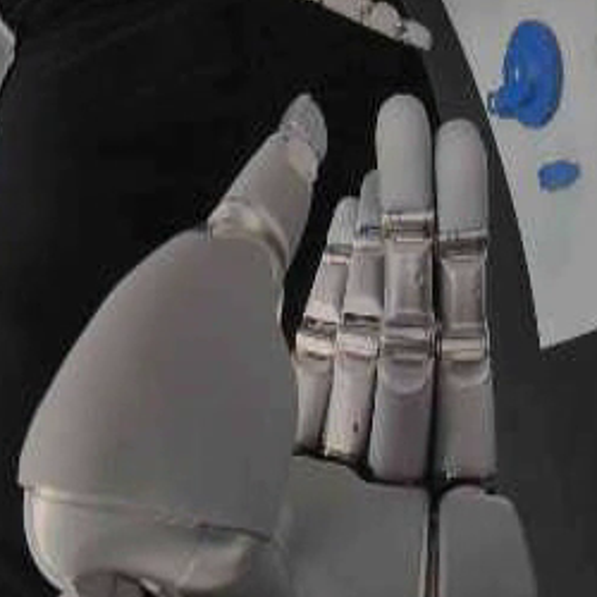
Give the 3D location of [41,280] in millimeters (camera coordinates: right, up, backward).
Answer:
(-724, 29, -753)

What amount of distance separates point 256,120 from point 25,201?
2.639ft

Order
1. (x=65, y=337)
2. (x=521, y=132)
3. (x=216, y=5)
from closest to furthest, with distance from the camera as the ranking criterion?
(x=521, y=132) → (x=65, y=337) → (x=216, y=5)

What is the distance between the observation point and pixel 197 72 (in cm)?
90.6

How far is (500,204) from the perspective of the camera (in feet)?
0.89

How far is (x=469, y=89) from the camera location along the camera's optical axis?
29.6 centimetres

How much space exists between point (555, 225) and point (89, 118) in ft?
3.98

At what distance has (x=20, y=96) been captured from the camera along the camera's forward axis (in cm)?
98.5

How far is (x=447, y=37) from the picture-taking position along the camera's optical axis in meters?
0.31

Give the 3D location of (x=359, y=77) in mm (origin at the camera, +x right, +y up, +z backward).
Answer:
(186, 501, -857)

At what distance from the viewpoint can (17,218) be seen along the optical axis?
2.660 feet

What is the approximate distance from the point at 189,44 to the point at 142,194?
49.3 centimetres

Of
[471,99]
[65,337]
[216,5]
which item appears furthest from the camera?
[216,5]

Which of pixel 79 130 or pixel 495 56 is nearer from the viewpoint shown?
pixel 495 56

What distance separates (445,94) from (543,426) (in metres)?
0.30

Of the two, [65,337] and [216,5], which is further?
[216,5]

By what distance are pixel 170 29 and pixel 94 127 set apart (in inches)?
16.12

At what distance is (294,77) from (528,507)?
3.095 ft

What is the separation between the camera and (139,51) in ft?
3.15

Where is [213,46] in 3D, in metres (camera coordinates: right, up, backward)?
(-0.265, 0.663, -0.931)

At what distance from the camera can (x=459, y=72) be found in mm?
305

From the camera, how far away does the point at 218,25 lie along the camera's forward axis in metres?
0.96

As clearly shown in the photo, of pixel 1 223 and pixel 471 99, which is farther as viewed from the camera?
pixel 1 223
